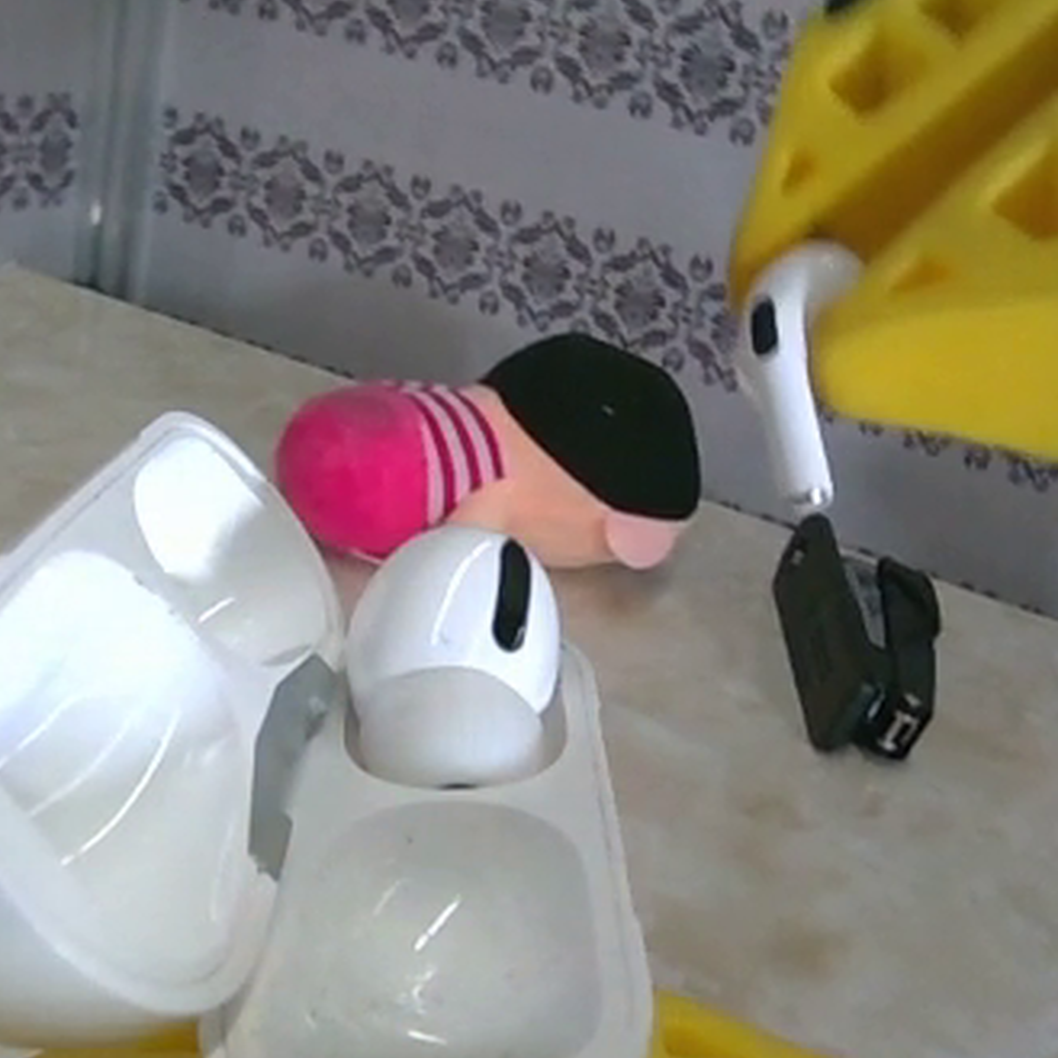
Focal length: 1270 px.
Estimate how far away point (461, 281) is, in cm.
78.2
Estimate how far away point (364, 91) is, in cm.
76.3
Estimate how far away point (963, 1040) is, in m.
0.34
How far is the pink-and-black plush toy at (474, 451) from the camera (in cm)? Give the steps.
True size ≈ 17.4 cm
Opposite edges: (278, 451), (696, 451)
Size in pixels = 696 - 278 = 418 px
Depth = focal length * true size / size in pixels = 1270 * 17.4 / 418 = 52.9 cm
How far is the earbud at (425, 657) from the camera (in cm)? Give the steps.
True size ≈ 1.5 cm
Opposite edges: (348, 657), (557, 657)
Size in pixels = 557 - 348 = 209 px
Depth = focal length * true size / size in pixels = 1270 * 1.5 / 209 = 9.1 cm
